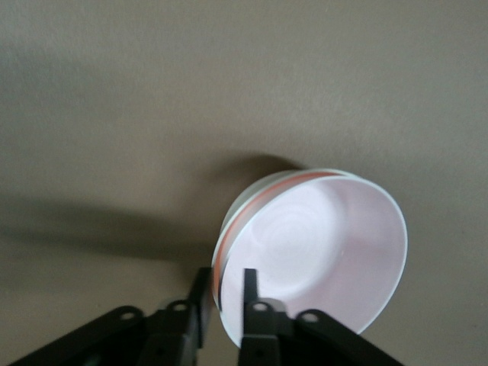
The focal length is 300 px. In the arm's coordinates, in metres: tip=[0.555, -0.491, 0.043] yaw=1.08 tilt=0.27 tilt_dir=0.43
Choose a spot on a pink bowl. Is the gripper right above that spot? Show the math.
Pink bowl: pixel (320, 248)
Where the gripper would land: (226, 294)
Error right in the picture: about 0.069 m
Error up in the picture: about 0.009 m
Picture right, in the arm's axes = (cos(yaw), sin(yaw)) = (cos(1.08), sin(1.08)) = (0.471, 0.882)
Picture up, in the arm's axes = (-sin(yaw), cos(yaw)) = (-0.882, 0.471)
Move = error right * picture right + error up * picture up = 0.069 * (0.471, 0.882) + 0.009 * (-0.882, 0.471) = (0.025, 0.065) m
Target = tip + move = (0.555, -0.491) + (0.025, 0.065) = (0.580, -0.426) m
Length of the move = sqrt(0.025^2 + 0.065^2) = 0.070 m
Lined up (within 0.02 m)? 0.070 >= 0.02, so no
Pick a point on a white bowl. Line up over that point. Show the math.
White bowl: pixel (242, 203)
Where the gripper would land: (226, 294)
Error right in the picture: about 0.013 m
Error up in the picture: about 0.049 m
Picture right, in the arm's axes = (cos(yaw), sin(yaw)) = (cos(1.08), sin(1.08)) = (0.471, 0.882)
Picture up, in the arm's axes = (-sin(yaw), cos(yaw)) = (-0.882, 0.471)
Move = error right * picture right + error up * picture up = 0.013 * (0.471, 0.882) + 0.049 * (-0.882, 0.471) = (-0.037, 0.035) m
Target = tip + move = (0.555, -0.491) + (-0.037, 0.035) = (0.518, -0.456) m
Length of the move = sqrt((-0.037)^2 + 0.035^2) = 0.051 m
Lined up before moving (within 0.02 m)? 0.051 >= 0.02, so no
